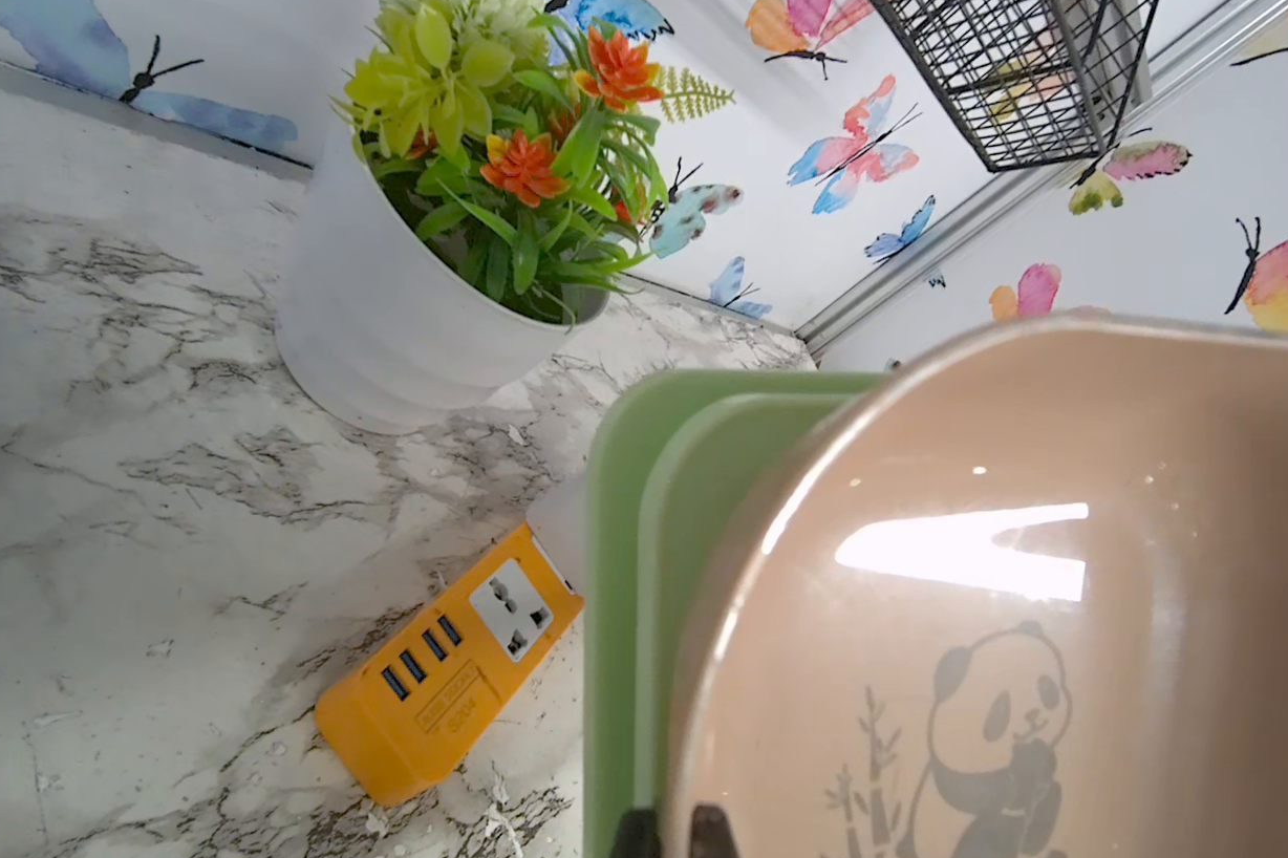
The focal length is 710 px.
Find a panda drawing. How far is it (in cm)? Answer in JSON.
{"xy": [991, 797], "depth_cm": 14.2}
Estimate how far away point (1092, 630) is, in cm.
14.4
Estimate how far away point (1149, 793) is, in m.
0.156
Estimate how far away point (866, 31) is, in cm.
51.7
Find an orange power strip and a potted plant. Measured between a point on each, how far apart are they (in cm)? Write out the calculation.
Orange power strip: pixel (404, 719), depth ~ 25.5 cm
Potted plant: pixel (473, 229), depth ~ 26.3 cm
Offset across the image ~ 16.9 cm
Depth offset = 26.3 - 25.5 = 0.8 cm
Distance = sqrt(offset across the image**2 + depth offset**2) = sqrt(16.9**2 + 0.8**2) = 16.9 cm
